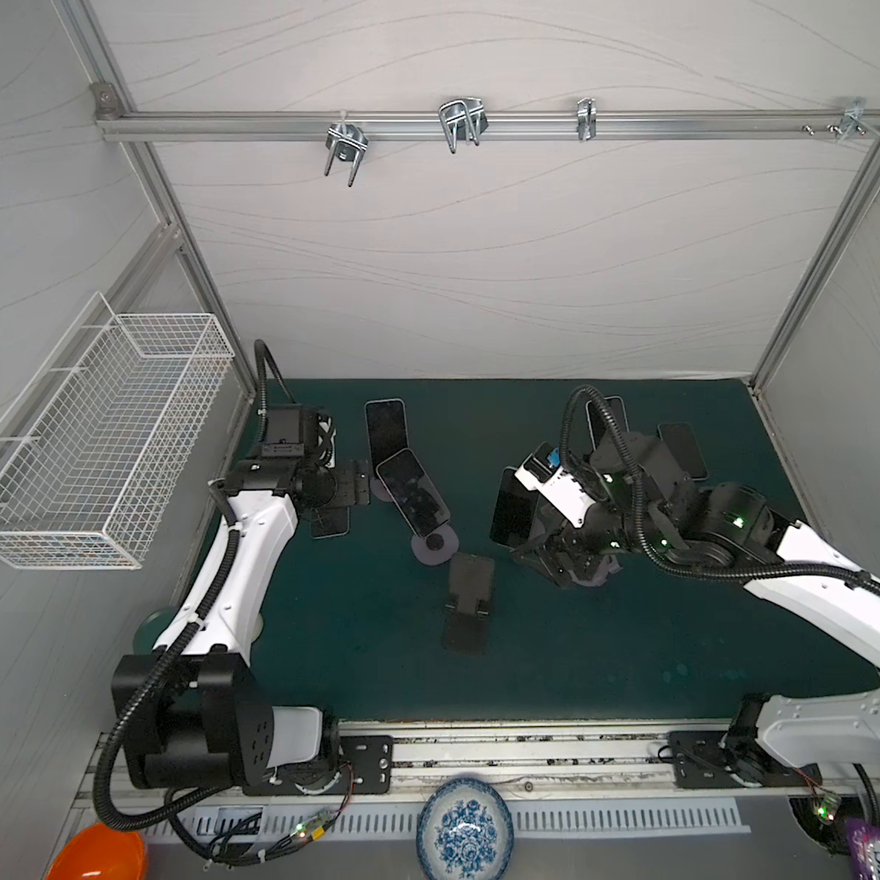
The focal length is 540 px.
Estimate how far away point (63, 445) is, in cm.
67.7
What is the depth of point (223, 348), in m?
0.805
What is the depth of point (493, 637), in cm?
87.6
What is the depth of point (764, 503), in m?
0.476
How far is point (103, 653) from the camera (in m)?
0.789
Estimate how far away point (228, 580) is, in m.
0.470
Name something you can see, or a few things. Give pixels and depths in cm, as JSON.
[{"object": "black stand", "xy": [468, 635], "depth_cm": 87.1}, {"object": "aluminium base rail", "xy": [776, 757], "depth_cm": 62.9}, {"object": "white wire basket", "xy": [79, 470], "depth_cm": 69.2}, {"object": "purple round stand", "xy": [440, 546], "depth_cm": 97.5}]
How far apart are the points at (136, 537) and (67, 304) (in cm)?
36.1
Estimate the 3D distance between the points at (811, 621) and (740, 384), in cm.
91.8
